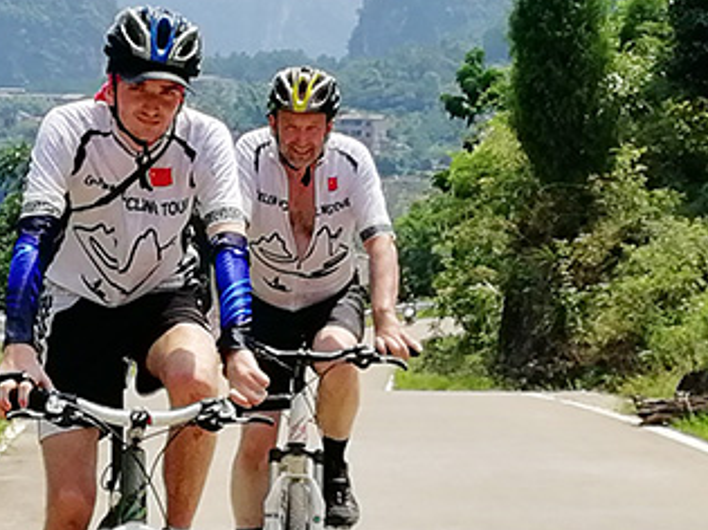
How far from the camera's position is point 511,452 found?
13.2 metres

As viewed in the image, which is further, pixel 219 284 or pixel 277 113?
pixel 277 113

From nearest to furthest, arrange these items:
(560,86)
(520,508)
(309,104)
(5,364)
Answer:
(5,364) → (309,104) → (520,508) → (560,86)

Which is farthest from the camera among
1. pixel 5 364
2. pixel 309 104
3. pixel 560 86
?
pixel 560 86

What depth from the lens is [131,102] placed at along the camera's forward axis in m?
4.93

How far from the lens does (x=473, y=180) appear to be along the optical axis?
42.3 metres

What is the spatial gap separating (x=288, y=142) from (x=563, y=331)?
28050 mm

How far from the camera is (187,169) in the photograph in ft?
16.8

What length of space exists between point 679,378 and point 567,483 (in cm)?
960

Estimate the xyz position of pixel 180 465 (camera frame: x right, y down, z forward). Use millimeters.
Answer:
(-497, 579, 5163)

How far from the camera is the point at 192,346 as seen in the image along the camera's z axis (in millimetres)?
4911

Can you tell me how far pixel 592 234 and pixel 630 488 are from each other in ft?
73.4

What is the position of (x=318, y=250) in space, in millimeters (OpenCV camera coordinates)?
(-134, -54, 6717)

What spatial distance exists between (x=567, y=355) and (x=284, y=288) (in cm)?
2662

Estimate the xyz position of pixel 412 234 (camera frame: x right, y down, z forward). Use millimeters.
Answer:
(2544, -1330, 79838)

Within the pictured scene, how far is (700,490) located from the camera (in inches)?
441

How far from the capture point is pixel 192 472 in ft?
16.9

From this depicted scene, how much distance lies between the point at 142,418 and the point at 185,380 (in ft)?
2.01

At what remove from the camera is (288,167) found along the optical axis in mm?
6689

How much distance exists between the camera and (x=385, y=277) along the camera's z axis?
261 inches

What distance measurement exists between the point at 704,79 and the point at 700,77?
96 mm

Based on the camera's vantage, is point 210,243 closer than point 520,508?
Yes

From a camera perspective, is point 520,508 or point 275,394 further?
point 520,508
